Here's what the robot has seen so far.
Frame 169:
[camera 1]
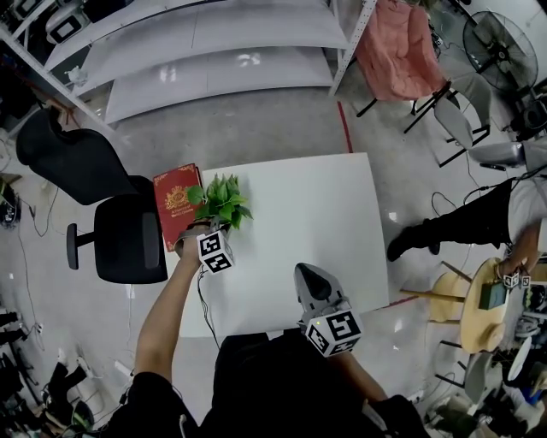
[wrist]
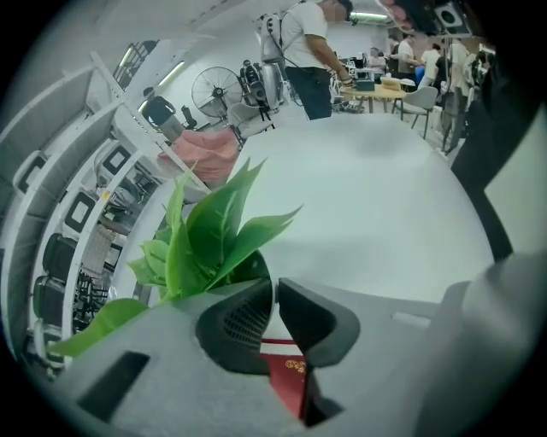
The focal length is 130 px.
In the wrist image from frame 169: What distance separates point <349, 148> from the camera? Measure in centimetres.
Approx. 28.6 cm.
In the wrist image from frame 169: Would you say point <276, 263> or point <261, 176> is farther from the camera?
Point <261, 176>.
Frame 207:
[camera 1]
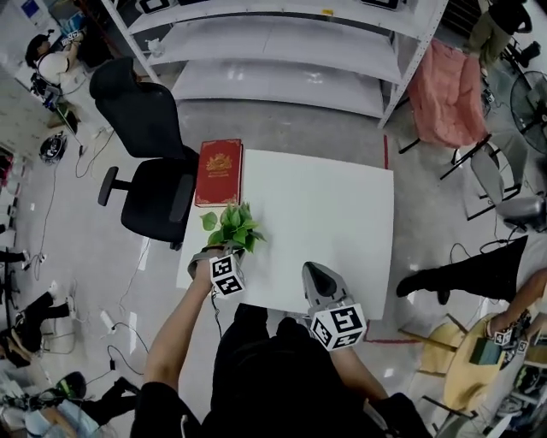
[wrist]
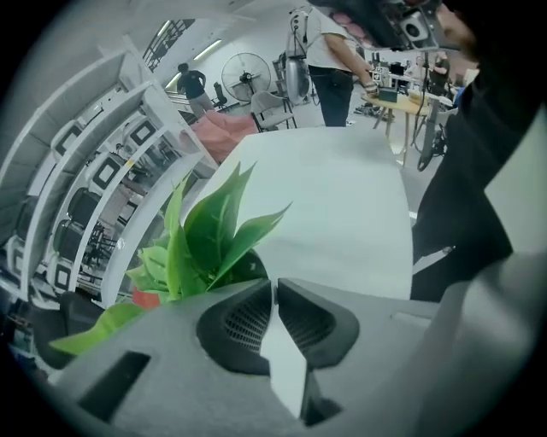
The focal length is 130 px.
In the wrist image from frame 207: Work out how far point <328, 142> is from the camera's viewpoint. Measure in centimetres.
Approx. 37.5 cm.
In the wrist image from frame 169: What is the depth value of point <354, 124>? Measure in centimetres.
Approx. 33.8 cm.
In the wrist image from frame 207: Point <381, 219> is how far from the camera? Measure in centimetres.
Approx. 21.2 cm.
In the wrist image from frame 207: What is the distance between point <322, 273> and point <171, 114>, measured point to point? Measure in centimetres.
Approx. 154.4 cm.
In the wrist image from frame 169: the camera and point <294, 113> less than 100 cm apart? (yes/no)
No.
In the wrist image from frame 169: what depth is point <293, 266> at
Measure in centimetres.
Approx. 19.1 cm.
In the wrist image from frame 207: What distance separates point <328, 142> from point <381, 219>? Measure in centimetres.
Approx. 29.9 cm.
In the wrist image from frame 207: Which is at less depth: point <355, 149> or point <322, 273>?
Point <322, 273>.
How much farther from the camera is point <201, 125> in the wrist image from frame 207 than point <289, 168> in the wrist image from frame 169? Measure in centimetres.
107.9 cm.
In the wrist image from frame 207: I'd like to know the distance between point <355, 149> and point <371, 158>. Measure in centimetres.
Approx. 5.9 cm.
